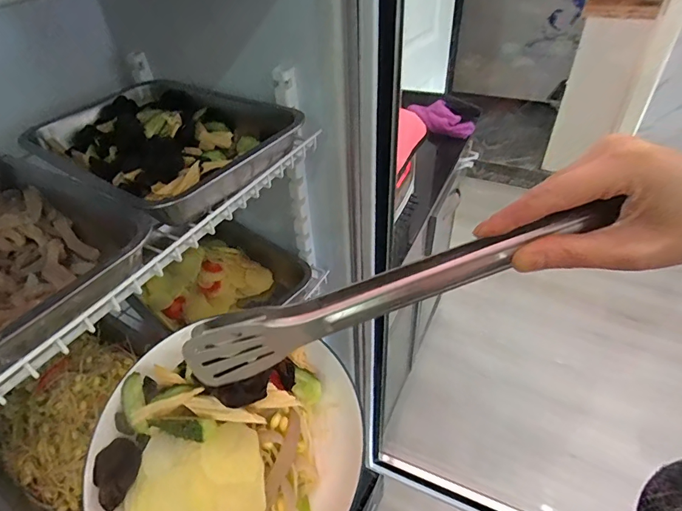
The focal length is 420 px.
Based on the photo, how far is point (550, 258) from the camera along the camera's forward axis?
0.249 meters

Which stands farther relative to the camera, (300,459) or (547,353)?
(547,353)

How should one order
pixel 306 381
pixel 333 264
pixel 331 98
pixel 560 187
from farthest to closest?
1. pixel 333 264
2. pixel 331 98
3. pixel 306 381
4. pixel 560 187

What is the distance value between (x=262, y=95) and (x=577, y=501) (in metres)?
1.436

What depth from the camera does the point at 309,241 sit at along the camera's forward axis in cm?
64.3

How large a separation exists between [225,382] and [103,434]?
0.133 metres

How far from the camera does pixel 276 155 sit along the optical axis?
0.456 metres

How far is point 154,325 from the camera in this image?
55.5cm

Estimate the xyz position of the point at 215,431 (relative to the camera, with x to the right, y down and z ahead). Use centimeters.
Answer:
(-8.5, 11.8, 27.9)

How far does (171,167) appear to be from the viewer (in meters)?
0.440

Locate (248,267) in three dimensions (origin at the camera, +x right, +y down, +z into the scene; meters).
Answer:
(-0.142, 0.018, 0.639)

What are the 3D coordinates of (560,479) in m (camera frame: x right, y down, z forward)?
(0.662, 0.685, 1.358)

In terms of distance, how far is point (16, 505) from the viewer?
38.5 centimetres

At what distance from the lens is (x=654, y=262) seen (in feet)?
0.789

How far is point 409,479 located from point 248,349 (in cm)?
98.7

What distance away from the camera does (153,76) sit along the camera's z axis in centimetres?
61.0

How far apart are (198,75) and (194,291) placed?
309mm

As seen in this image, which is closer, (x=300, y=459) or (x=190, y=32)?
(x=300, y=459)

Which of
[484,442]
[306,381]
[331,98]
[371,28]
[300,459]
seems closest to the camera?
[300,459]

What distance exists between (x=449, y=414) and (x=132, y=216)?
1.403m

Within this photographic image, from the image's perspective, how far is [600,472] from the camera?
137.4cm

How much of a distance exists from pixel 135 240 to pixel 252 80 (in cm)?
32.9
